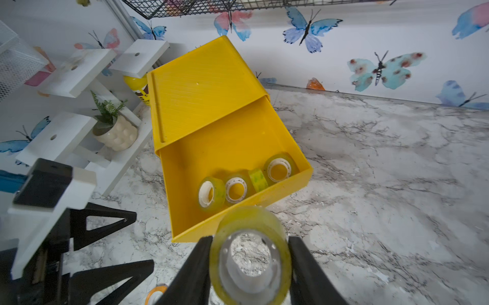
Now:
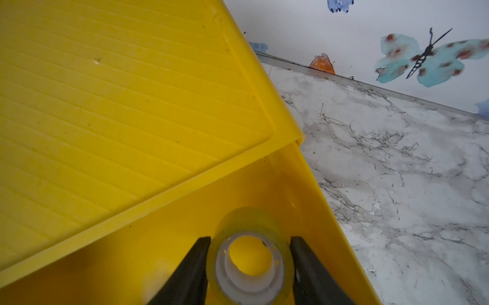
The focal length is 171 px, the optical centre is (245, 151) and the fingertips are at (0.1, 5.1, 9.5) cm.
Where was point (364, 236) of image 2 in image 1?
[347, 189]
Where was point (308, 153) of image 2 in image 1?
[305, 140]
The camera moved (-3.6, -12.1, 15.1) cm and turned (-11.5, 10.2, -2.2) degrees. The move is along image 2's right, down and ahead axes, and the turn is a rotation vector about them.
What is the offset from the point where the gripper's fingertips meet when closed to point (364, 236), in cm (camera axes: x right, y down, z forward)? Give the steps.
Match in image 1: (347, 189)
Lens distortion: small
Without the rotation = (347, 189) rotated by (11.5, -10.2, 2.2) degrees = (307, 155)
Disparity in y = 155 - 236 = -81 px
Pixels from centre = 155 - 151 = 4 px
Depth = (focal length * move down - pixels from centre * move ahead) / disparity = (171 * (-12.1) - 4 * 15.1) / (-81) = (-2069.1 - 60.4) / (-81) = -2129.5 / (-81) = 26.3 cm
Right of the camera: about 18.2 cm
Down from the camera: about 12.2 cm
Offset = (right, down, depth) - fingertips = (18.2, 12.2, 26.3) - (0.1, 5.1, 9.5) = (18.1, 7.1, 16.8) cm
Between the fingers? no
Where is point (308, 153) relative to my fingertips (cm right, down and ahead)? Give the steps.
Match in image 1: (305, 140)
Lens distortion: small
Without the rotation = (305, 140) rotated by (11.5, -10.2, 2.2) degrees = (275, 108)
Disparity in y = 108 - 153 = -45 px
Pixels from centre = 108 - 151 = -43 px
Depth = (focal length * move down - pixels from centre * move ahead) / disparity = (171 * (-12.1) - (-43) * 15.1) / (-45) = (-2069.1 - (-649.3)) / (-45) = -1419.8 / (-45) = 31.6 cm
Right of the camera = (x - centre x) * depth / focal length = (308 - 245) * 31.6 / 171 = 11.6 cm
Down from the camera = (y - centre y) * depth / focal length = (153 - 151) * 31.6 / 171 = 0.4 cm
Offset = (right, down, depth) - fingertips = (11.6, 0.4, 31.6) - (0.1, 5.1, 9.5) = (11.5, -4.7, 22.1) cm
Between the fingers? no
